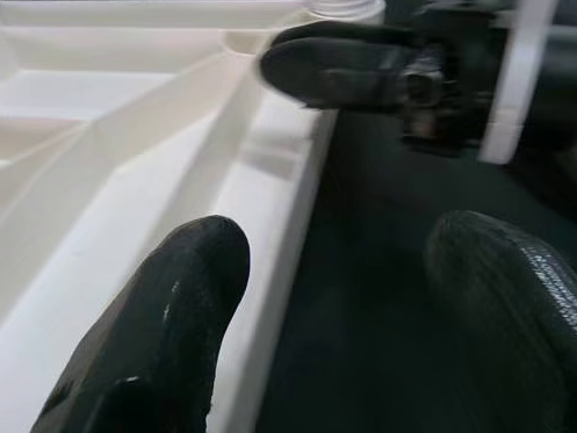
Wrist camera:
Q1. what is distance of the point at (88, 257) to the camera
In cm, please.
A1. 19.4

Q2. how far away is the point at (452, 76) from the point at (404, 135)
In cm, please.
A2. 3.0

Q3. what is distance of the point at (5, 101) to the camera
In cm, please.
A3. 29.1

